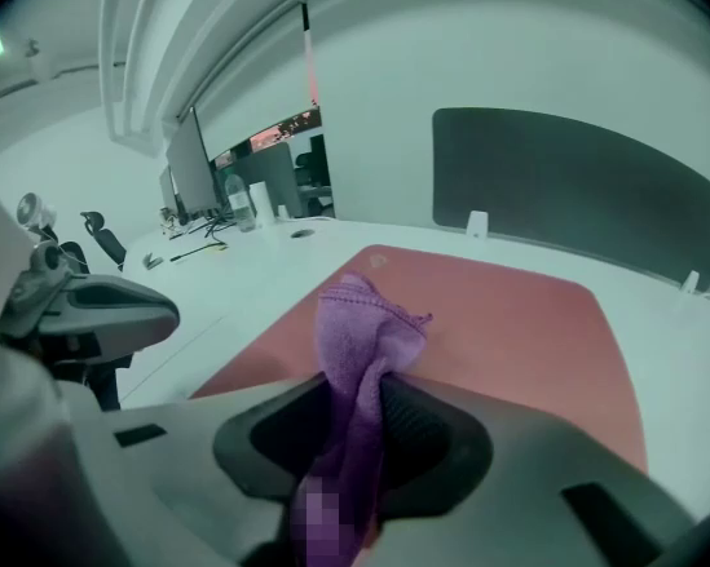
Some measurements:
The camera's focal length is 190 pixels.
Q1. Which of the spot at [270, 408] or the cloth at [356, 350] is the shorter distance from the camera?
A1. spot at [270, 408]

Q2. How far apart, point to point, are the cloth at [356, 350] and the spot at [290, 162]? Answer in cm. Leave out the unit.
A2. 58.7

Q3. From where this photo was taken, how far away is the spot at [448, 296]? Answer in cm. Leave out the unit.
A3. 23.2

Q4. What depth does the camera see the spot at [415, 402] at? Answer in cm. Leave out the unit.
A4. 7.0

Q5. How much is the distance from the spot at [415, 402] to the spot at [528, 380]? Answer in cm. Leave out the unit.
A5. 14.2

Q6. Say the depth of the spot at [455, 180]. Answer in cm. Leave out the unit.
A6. 32.6

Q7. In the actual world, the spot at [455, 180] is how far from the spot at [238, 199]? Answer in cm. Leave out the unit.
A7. 62.2

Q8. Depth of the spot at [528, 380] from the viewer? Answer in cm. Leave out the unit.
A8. 12.6

